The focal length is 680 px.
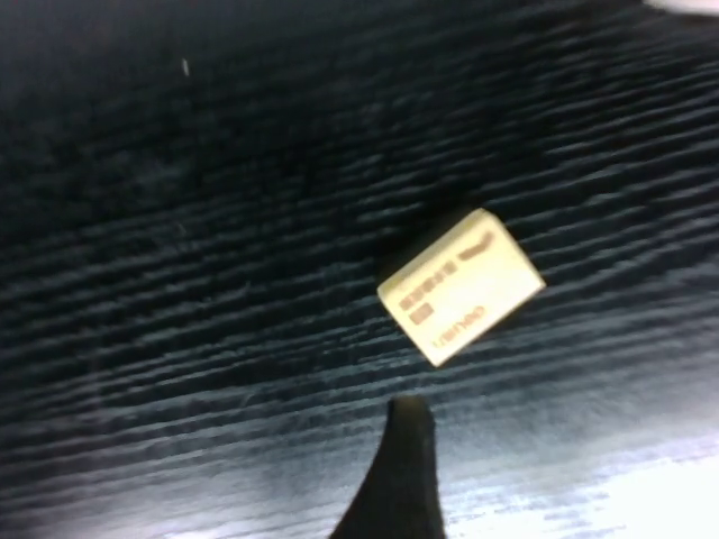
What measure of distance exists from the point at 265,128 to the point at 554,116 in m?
0.072

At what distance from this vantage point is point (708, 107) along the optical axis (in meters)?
0.171

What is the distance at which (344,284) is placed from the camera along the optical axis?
178mm

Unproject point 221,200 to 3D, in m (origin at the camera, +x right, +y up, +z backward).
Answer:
(-0.034, 0.020, -0.173)

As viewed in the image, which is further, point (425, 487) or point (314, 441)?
point (314, 441)

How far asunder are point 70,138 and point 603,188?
13.5 cm

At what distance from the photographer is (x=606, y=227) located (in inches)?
6.92

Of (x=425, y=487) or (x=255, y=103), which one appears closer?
(x=425, y=487)

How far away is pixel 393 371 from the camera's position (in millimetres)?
183

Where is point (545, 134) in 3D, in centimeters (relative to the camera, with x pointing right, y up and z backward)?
(4.8, 3.6, -17.2)

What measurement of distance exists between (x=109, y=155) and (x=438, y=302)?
9.0 centimetres

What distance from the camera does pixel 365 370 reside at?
18.2cm

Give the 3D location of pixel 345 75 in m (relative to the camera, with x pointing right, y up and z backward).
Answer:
(-0.002, 0.050, -0.169)

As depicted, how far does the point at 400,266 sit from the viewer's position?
0.549 feet

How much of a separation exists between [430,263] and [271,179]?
0.047 metres

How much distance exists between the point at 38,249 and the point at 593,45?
0.148 meters

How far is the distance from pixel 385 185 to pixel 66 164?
8.0cm

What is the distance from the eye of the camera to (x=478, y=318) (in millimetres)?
163

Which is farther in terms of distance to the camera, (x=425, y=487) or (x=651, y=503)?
(x=651, y=503)

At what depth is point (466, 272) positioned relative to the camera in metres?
0.161

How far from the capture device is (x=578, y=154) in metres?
0.173
